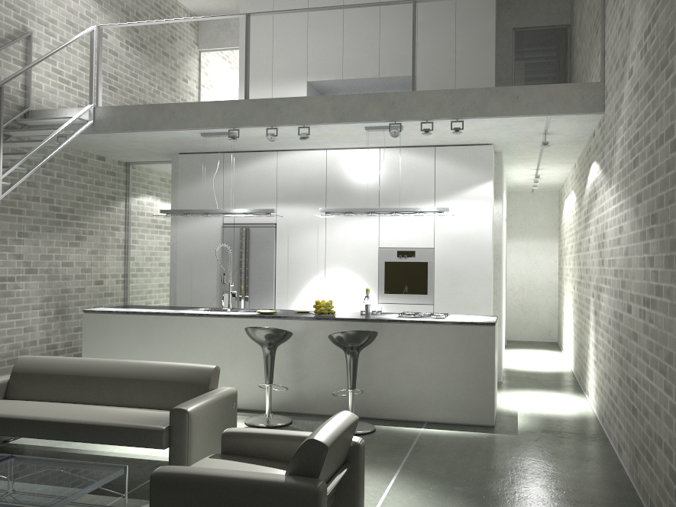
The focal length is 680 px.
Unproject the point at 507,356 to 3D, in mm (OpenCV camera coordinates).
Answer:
(2835, 1717, 11273)

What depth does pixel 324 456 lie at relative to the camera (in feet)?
10.2

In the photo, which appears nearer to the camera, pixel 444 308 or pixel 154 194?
pixel 444 308

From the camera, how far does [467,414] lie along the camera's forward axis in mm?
6361

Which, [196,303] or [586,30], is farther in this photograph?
[196,303]

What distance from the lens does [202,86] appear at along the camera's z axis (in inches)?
492

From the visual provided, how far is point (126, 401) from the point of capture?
532 centimetres

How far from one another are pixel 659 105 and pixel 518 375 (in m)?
5.97

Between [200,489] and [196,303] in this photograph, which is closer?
[200,489]

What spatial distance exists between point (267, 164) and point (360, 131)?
179 cm

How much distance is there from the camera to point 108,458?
5.23m

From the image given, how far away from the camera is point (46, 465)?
4.18 meters

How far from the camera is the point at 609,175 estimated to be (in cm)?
606

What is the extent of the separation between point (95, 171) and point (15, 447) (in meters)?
4.85

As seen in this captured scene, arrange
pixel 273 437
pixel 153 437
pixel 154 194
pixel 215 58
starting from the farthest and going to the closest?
1. pixel 215 58
2. pixel 154 194
3. pixel 153 437
4. pixel 273 437

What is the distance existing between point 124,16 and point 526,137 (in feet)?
20.5

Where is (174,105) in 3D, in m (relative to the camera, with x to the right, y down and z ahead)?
(-1.83, -1.66, 7.64)

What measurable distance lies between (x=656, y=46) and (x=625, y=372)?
2.41 m

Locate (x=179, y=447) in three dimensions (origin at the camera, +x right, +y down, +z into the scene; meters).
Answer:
(-1.06, 1.29, 4.55)

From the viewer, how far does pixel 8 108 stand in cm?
786

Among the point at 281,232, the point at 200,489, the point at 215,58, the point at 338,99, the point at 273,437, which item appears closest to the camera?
the point at 200,489

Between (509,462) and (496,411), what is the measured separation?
1.85m

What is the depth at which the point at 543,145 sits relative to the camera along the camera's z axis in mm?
7508
